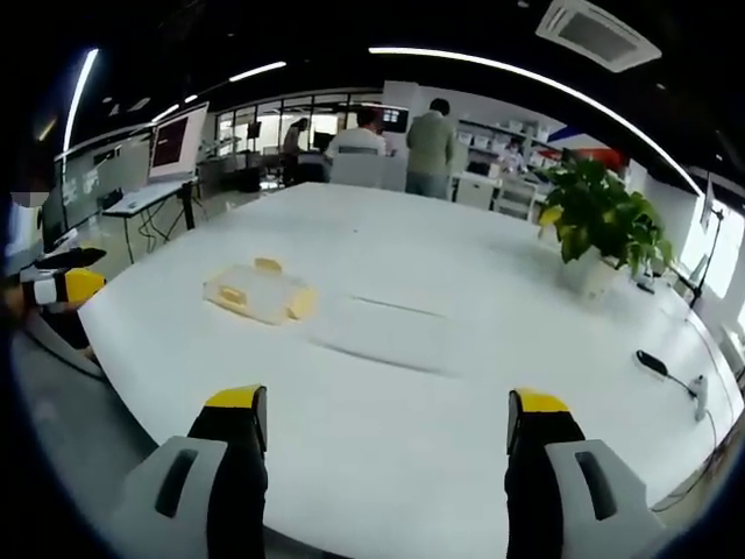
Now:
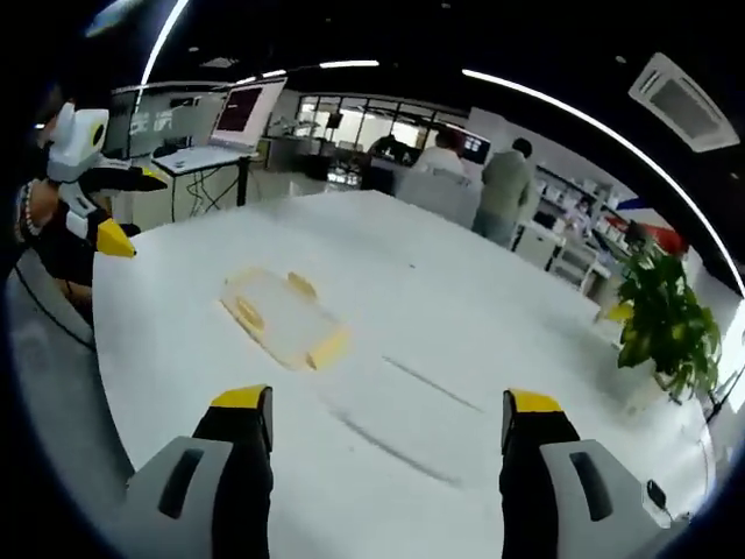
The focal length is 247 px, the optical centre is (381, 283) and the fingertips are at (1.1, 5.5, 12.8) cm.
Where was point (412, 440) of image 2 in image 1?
[392, 348]
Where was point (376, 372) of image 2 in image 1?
[349, 309]
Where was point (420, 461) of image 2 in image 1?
[403, 362]
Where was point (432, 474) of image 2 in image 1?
[416, 368]
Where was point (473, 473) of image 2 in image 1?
[455, 362]
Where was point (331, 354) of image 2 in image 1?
[307, 306]
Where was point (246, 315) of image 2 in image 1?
[230, 297]
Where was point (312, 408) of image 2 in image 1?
[299, 346]
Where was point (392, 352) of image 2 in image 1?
[358, 292]
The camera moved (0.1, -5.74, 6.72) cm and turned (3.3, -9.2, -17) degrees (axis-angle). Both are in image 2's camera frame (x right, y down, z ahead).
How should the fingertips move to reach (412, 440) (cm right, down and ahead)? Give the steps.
Same point in image 1: (392, 348)
Lens distortion: too large to triangulate
Estimated depth ≈ 21.4 cm
Right of the camera ≈ 3.1 cm
Down from the camera ≈ 16.0 cm
Offset = (right, down, depth) - fingertips = (3.1, 16.0, 21.4) - (1.1, 5.5, 12.8) = (2.0, 10.5, 8.6) cm
Is that point where the fingertips would close? no
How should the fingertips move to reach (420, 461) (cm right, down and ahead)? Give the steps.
Same point in image 1: (403, 362)
Lens distortion: too large to triangulate
Estimated depth ≈ 19.4 cm
Right of the camera ≈ 3.8 cm
Down from the camera ≈ 17.4 cm
Offset = (right, down, depth) - fingertips = (3.8, 17.4, 19.4) - (1.1, 5.5, 12.8) = (2.7, 11.9, 6.6) cm
Is that point where the fingertips would close? no
